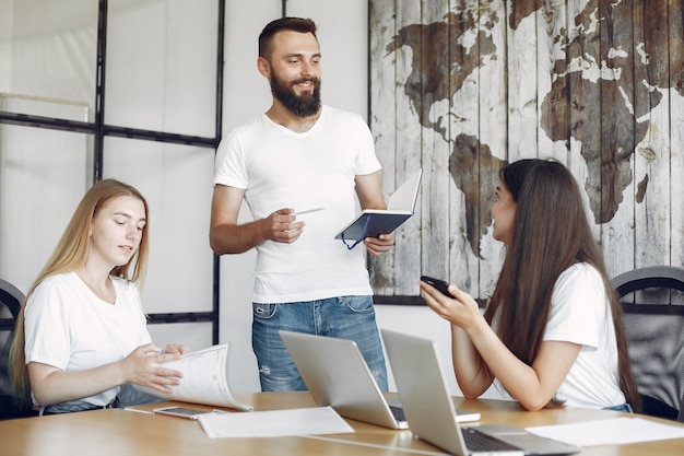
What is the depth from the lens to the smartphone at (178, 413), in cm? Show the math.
Edges: (153, 410), (211, 412)
True size parallel to the image plane ≈ 12.1 cm
Size in the image = √((211 - 153)² + (412 - 410)²) = 58 px
Focal length ≈ 840 px
Distance = focal length × true size / size in the image = 840 × 12.1 / 58 = 175.2 cm
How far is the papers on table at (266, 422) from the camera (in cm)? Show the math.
Edges: (201, 427), (345, 419)
True size parallel to the image plane ≈ 27.1 cm
Size in the image = √((345 - 201)² + (427 - 419)²) = 144 px
Distance = focal length × true size / size in the image = 840 × 27.1 / 144 = 158.1 cm
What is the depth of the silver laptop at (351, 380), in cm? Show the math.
Edges: (280, 331), (407, 428)
True size parallel to the image plane ≈ 30.2 cm
Size in the image = √((407 - 280)² + (428 - 331)²) = 160 px
Distance = focal length × true size / size in the image = 840 × 30.2 / 160 = 158.6 cm
